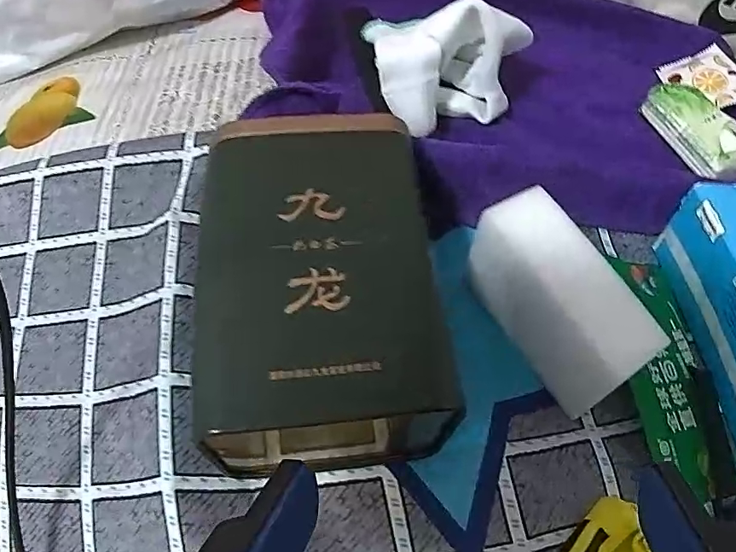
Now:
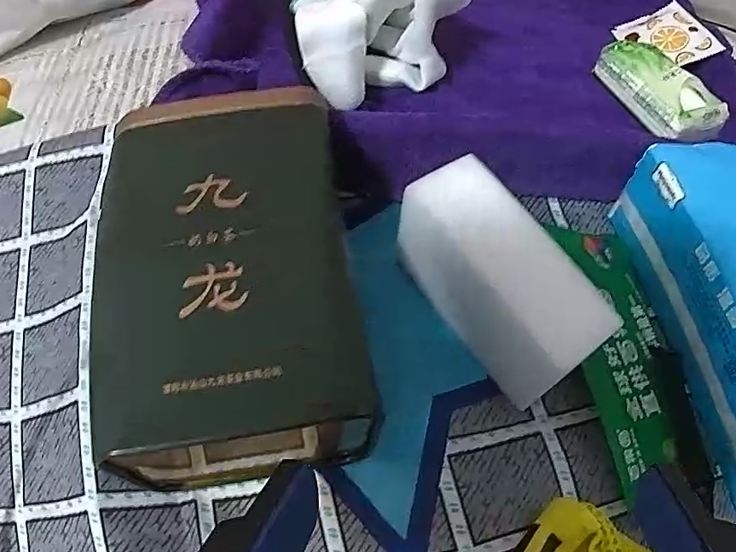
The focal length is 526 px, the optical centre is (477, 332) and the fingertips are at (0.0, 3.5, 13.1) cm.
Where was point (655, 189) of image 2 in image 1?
[698, 224]
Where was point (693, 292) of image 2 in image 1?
[730, 318]
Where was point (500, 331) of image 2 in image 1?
[557, 347]
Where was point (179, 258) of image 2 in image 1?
[284, 260]
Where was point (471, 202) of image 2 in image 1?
[538, 229]
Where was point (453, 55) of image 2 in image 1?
[513, 91]
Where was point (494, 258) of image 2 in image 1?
[556, 280]
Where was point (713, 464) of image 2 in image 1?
out of view
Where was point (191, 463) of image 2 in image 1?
[266, 452]
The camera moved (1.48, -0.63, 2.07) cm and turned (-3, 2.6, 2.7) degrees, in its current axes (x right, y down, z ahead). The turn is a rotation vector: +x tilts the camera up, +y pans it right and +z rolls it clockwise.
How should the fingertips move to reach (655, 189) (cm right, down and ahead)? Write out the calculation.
Same point in image 1: (698, 224)
Lens distortion: too large to triangulate
Depth ≈ 20.9 cm
Right of the camera ≈ 7.6 cm
Down from the camera ≈ -6.1 cm
Offset = (right, down, depth) - fingertips = (7.6, -6.1, 20.9) - (0.0, 3.5, 13.1) = (7.6, -9.6, 7.8) cm
Would the fingertips close on that exact spot? no
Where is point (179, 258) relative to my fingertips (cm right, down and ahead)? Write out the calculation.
Same point in image 1: (284, 260)
Lens distortion: too large to triangulate
Depth ≈ 12.7 cm
Right of the camera ≈ -8.2 cm
Down from the camera ≈ -2.0 cm
Offset = (right, down, depth) - fingertips = (-8.2, -2.0, 12.7) - (0.0, 3.5, 13.1) = (-8.2, -5.5, -0.4) cm
Would the fingertips close on that exact spot? no
